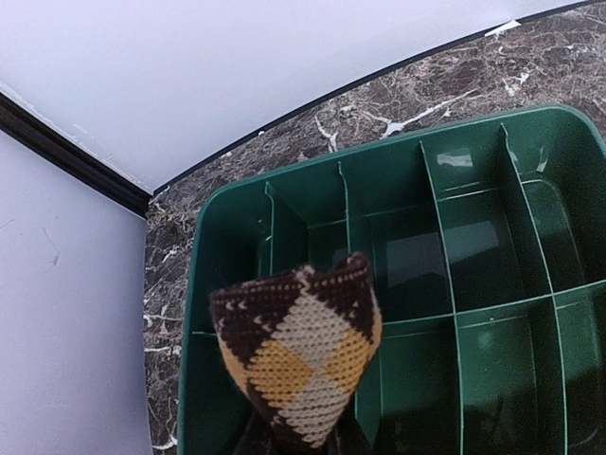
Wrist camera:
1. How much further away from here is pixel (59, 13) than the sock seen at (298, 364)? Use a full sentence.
Compared with the sock seen at (298, 364), pixel (59, 13) is farther from the lens by 0.162m.
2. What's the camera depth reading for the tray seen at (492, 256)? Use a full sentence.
The tray seen at (492, 256) has a depth from the camera of 0.215m.
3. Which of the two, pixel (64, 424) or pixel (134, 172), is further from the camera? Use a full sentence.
Measured from the camera, the farther of pixel (64, 424) and pixel (134, 172) is pixel (134, 172).
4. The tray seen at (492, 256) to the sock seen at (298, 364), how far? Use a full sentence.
The Euclidean distance from the tray seen at (492, 256) to the sock seen at (298, 364) measures 0.211m.
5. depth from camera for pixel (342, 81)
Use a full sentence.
The camera is separated from pixel (342, 81) by 0.382m.
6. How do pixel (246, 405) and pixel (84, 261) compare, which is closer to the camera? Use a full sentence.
Of pixel (246, 405) and pixel (84, 261), nearest the camera position is pixel (246, 405).
